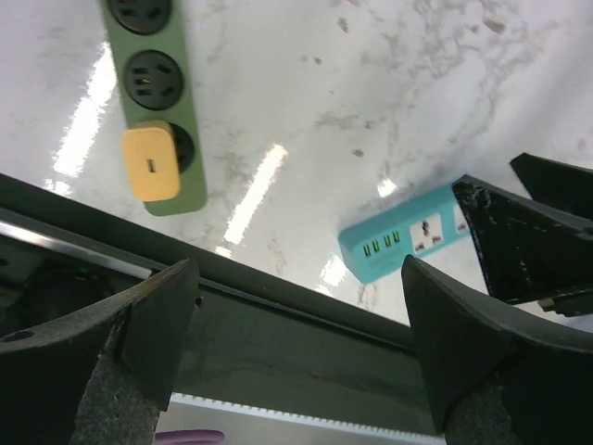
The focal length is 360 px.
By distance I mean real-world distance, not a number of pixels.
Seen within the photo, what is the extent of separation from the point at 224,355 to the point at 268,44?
284 mm

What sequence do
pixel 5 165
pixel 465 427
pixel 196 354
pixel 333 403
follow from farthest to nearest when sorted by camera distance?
pixel 333 403, pixel 196 354, pixel 5 165, pixel 465 427

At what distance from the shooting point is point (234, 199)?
0.308 metres

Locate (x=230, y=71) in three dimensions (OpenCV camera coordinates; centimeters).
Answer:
(-5.3, -11.4, 27.0)

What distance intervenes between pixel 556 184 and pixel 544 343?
0.255 meters

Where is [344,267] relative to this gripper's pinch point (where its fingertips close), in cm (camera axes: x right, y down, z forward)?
(4.5, 2.6, 22.2)

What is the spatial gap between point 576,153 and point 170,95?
443mm

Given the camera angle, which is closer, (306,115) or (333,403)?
(306,115)

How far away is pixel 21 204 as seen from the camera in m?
0.260

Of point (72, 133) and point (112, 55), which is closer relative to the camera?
point (112, 55)

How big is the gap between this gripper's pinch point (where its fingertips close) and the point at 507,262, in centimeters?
14.2

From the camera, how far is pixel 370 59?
30.0 cm

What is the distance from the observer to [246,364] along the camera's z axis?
372 mm

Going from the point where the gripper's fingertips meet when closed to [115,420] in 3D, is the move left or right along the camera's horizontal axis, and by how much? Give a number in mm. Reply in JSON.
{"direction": "left", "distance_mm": 43}

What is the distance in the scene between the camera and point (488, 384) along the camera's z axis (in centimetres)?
8.2

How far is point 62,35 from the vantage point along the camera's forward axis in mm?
231

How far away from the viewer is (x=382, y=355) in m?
0.436

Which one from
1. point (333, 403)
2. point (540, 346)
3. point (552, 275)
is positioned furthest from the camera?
point (333, 403)

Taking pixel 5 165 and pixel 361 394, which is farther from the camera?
pixel 361 394

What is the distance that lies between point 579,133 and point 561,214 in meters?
0.288

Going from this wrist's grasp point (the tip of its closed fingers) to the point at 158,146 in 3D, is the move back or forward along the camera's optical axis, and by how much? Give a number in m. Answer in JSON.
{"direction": "forward", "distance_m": 0.057}

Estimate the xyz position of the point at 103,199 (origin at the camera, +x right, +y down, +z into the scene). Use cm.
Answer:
(-15.2, -1.8, 27.6)

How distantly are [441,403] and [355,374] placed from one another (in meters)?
0.345

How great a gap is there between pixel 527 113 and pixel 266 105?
276 mm

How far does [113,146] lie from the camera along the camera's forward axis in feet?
0.867

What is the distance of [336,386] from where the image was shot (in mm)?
427

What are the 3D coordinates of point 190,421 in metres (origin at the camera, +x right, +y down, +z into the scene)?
(-0.118, 0.209, 0.380)
